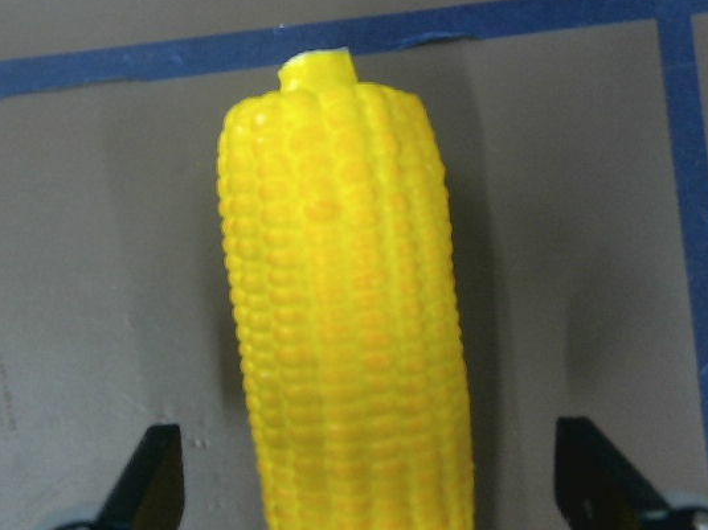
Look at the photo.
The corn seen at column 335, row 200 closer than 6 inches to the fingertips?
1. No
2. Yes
2.
